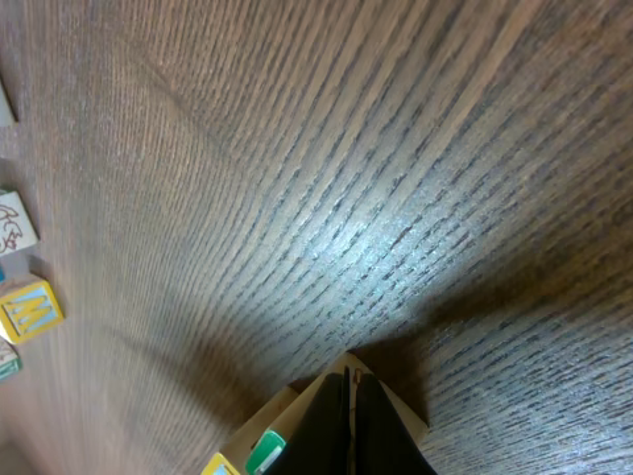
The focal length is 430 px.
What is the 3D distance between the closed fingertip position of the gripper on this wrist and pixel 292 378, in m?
0.048

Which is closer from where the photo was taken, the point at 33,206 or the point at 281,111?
the point at 281,111

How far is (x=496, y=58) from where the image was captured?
2.55 inches

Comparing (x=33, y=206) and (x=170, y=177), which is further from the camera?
(x=33, y=206)

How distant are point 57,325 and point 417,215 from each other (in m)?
0.300

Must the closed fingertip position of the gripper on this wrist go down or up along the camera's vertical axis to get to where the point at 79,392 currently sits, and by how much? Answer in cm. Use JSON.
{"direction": "down", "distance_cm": 8.4}

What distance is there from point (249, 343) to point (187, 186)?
56 millimetres

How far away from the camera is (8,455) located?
37.70 inches

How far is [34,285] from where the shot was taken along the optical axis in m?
0.269

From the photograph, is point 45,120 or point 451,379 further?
point 45,120

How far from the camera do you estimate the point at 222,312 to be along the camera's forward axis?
0.494ft

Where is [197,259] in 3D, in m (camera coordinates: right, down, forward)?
(-0.040, 0.007, 0.147)

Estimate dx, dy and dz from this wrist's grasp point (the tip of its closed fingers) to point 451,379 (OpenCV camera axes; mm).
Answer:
(23, -2, 1)

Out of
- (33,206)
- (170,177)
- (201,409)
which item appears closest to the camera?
(170,177)

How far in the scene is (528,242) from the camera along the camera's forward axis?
0.072m

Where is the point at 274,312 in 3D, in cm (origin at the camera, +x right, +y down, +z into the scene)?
(-1.2, 2.2, 13.0)

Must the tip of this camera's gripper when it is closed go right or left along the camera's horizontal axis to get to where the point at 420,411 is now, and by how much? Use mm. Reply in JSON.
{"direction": "right", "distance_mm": 19}

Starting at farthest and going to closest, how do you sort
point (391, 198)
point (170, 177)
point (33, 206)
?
point (33, 206)
point (170, 177)
point (391, 198)

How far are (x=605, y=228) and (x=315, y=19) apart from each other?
6.4cm

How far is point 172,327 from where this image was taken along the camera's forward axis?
182 mm

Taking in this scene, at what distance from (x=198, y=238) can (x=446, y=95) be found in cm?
9.5

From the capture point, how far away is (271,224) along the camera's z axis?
0.115 metres

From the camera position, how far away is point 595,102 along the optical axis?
0.058 m

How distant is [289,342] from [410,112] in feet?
0.267

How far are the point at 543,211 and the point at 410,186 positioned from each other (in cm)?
2.5

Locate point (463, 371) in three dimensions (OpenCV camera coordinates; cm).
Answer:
(3.3, 3.0, 9.3)

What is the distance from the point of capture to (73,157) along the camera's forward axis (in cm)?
17.8
